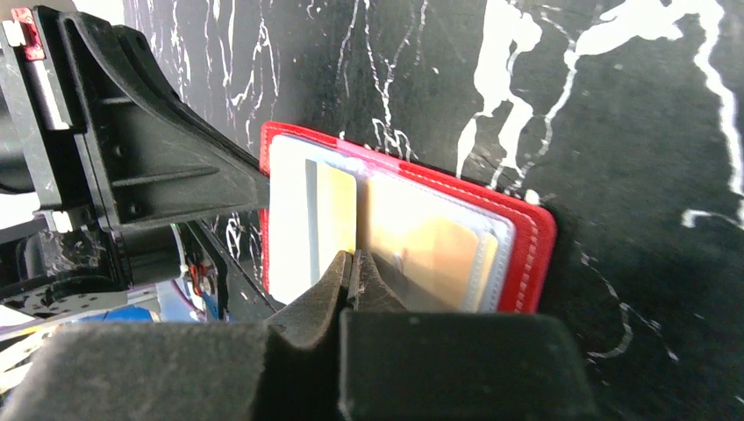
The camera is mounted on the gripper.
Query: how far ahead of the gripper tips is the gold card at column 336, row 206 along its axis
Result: Roughly 1.0 inches ahead of the tips.
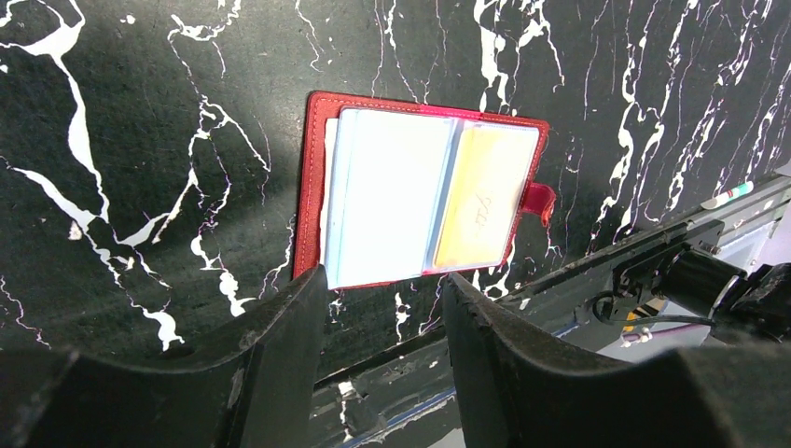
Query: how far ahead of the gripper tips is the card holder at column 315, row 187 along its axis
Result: Roughly 2.4 inches ahead of the tips.
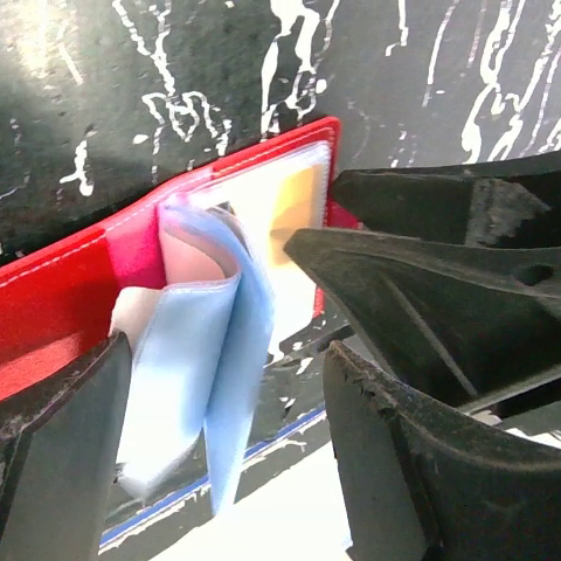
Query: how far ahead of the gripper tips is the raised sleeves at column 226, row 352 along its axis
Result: Roughly 0.2 inches ahead of the tips.
